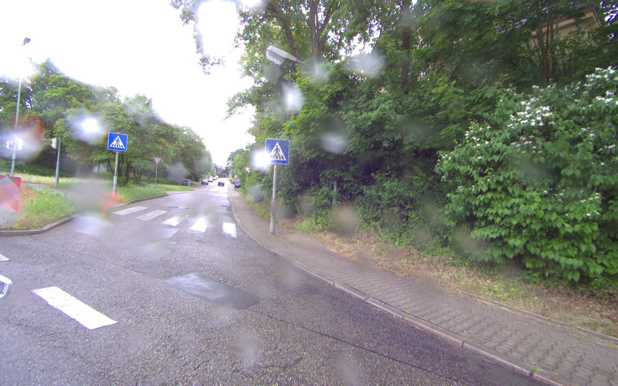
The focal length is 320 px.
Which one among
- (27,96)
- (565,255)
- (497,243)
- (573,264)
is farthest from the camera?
(27,96)

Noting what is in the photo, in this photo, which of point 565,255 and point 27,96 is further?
point 27,96

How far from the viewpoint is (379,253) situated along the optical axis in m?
8.04

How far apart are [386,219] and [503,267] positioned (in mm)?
3302

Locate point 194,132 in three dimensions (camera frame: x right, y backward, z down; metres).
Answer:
(-25.17, -69.24, -14.55)

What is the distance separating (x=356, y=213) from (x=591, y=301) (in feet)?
21.2

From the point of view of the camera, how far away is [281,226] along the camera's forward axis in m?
12.9

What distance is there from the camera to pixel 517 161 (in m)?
5.45

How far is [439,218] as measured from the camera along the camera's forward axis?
23.7 feet

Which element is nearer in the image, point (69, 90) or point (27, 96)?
point (69, 90)

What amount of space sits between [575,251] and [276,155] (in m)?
8.31

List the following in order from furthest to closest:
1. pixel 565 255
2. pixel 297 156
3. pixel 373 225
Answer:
1. pixel 297 156
2. pixel 373 225
3. pixel 565 255

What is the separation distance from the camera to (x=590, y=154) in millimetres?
4750

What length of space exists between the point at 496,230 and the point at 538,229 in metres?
0.73

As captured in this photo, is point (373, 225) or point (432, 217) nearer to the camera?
point (432, 217)

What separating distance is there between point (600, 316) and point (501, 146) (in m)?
2.83

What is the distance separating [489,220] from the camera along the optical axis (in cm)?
606

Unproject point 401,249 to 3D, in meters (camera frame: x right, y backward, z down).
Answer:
(2.36, -8.24, 1.20)

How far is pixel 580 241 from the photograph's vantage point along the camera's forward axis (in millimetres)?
5105

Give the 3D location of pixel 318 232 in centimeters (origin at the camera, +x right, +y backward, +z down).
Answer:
(27, -1079, 100)

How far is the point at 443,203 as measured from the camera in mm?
8231

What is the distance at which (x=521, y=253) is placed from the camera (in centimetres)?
571

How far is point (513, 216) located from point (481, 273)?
148cm
